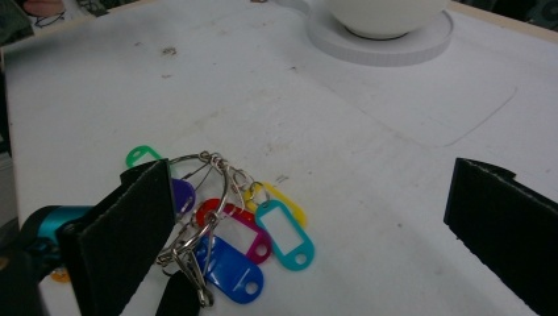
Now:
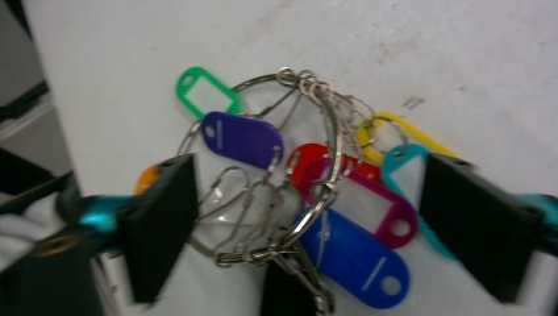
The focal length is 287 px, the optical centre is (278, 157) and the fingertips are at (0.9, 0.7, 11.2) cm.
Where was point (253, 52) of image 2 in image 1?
[187, 140]
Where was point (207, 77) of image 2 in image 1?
[151, 152]
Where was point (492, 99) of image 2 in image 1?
[325, 180]
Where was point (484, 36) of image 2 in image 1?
[325, 146]
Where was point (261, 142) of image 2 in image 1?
[179, 193]
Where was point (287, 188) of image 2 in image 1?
[193, 226]
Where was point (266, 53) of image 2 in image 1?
[195, 142]
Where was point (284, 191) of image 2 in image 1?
[191, 227]
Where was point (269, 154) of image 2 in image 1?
[184, 201]
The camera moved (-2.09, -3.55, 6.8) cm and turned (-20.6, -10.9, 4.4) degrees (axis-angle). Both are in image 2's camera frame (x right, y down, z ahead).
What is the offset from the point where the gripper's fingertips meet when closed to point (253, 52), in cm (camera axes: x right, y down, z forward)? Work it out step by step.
Match in image 1: (187, 140)
Lens distortion: small
Without the rotation = (187, 140) rotated by (20.6, 10.9, -4.4) degrees = (235, 38)
Parallax in x = 235 - 253 = -18 px
Pixels from centre = 235 - 278 = -43 px
Depth = (focal length * move right - pixels from centre * move ahead) / parallax = (287 * (-2.09) - (-43) * 6.8) / (-18) = (-599.83 - (-292.4)) / (-18) = -307.43 / (-18) = 17.1 cm
Right of the camera = (x - centre x) * depth / focal length = (253 - 278) * 17.1 / 287 = -1.5 cm
Down from the camera = (y - centre y) * depth / focal length = (52 - 157) * 17.1 / 287 = -6.3 cm
From the fingertips = (right, down, depth) - fingertips = (-1.5, -6.3, 17.1) - (0.9, 0.7, 11.2) = (-2.4, -7.0, 5.9) cm
Between the fingers? no
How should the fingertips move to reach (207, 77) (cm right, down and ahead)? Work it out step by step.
Match in image 1: (151, 152)
Lens distortion: small
Without the rotation = (151, 152) rotated by (20.6, 10.9, -4.4) degrees = (202, 55)
Parallax in y = 55 - 77 = -22 px
Pixels from centre = 55 - 157 = -102 px
Depth = (focal length * move down - pixels from centre * move ahead) / parallax = (287 * (-3.55) - (-102) * 6.8) / (-22) = (-1018.85 - (-693.6)) / (-22) = -325.25 / (-22) = 14.8 cm
Right of the camera = (x - centre x) * depth / focal length = (207 - 278) * 14.8 / 287 = -3.7 cm
Down from the camera = (y - centre y) * depth / focal length = (77 - 157) * 14.8 / 287 = -4.1 cm
From the fingertips = (right, down, depth) - fingertips = (-3.7, -4.1, 14.8) - (0.9, 0.7, 11.2) = (-4.6, -4.8, 3.6) cm
Between the fingers? no
